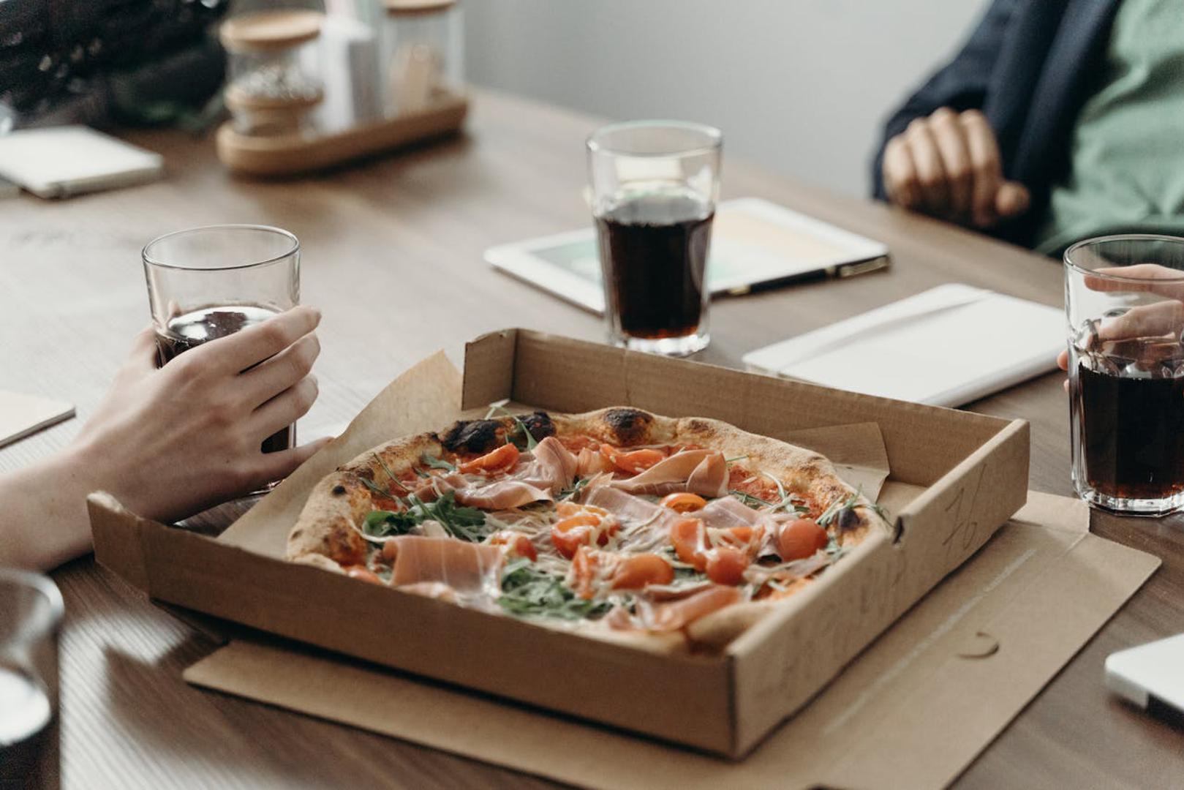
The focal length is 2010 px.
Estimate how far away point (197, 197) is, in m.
1.60
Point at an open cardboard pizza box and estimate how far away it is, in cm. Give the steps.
Location: (587, 669)
Endpoints: (107, 562), (1151, 562)
Apparent size = 1151 - 107 = 1044 px
True size ~ 46.6 cm
Distance from the camera = focal length * true size / apparent size = 2010 * 46.6 / 1044 = 89.7 cm
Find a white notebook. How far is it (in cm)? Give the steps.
Location: (926, 347)
Endpoints: (746, 363), (1063, 336)
Apparent size = sqrt((1063 - 746)**2 + (363 - 336)**2) = 318 px
True size ~ 19.4 cm
Distance from the camera = focal length * true size / apparent size = 2010 * 19.4 / 318 = 122.6 cm
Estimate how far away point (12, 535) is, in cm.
97.3
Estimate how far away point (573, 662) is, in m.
0.83
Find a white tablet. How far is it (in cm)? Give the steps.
Location: (730, 254)
Endpoints: (489, 262), (887, 248)
Apparent size = sqrt((887 - 489)**2 + (262 - 248)**2) = 398 px
True size ~ 28.2 cm
Distance from the camera = focal length * true size / apparent size = 2010 * 28.2 / 398 = 142.4 cm
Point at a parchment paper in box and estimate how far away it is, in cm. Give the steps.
Location: (442, 409)
Endpoints: (224, 532), (877, 432)
Apparent size = sqrt((877 - 224)**2 + (532 - 432)**2) = 661 px
True size ~ 34.2 cm
Distance from the camera = focal length * true size / apparent size = 2010 * 34.2 / 661 = 104.0 cm
